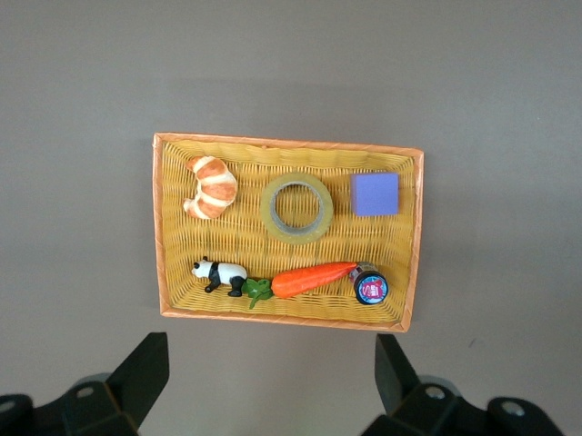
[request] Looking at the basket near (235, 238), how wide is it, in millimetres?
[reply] 277 mm
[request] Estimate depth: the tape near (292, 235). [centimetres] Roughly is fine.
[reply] 55 cm
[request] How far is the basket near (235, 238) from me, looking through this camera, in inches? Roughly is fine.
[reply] 23 in
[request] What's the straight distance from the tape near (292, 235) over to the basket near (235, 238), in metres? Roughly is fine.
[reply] 0.11 m
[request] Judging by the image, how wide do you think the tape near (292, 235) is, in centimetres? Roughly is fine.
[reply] 11 cm
